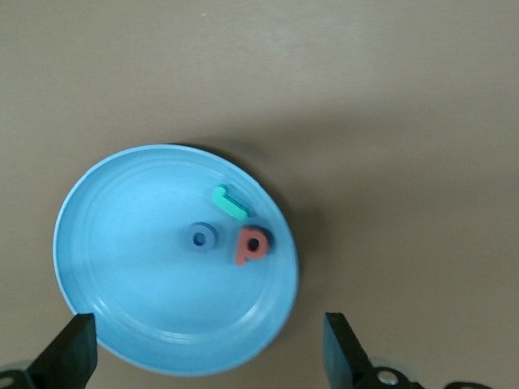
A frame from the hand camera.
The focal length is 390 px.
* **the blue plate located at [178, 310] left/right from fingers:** left by 3.9 centimeters
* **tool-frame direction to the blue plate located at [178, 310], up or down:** down
